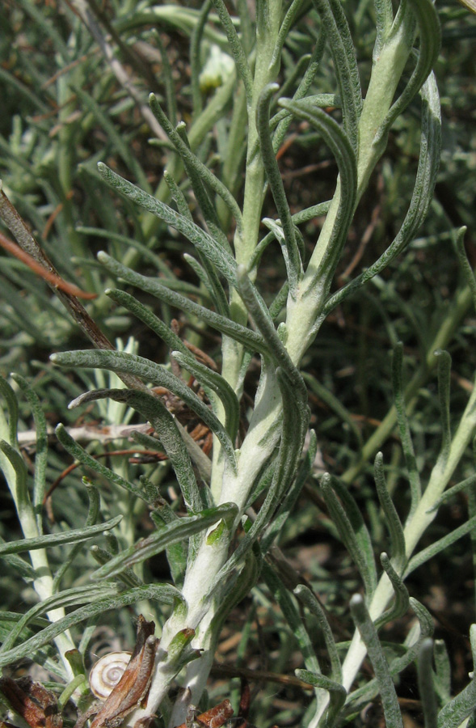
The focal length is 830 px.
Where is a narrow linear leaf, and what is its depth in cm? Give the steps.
Location: (417, 195)
Edges: (326, 315), (433, 75)
Apparent span = sqrt((433 - 326)**2 + (315 - 75)**2) = 263 px
Real span ~ 3.7 cm
Distance = focal length * real span / apparent span = 830 * 3.7 / 263 = 11.7 cm
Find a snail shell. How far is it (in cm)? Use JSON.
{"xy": [107, 673], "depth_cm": 11.5}
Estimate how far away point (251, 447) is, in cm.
11.8
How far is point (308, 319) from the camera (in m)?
0.118
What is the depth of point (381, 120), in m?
0.115
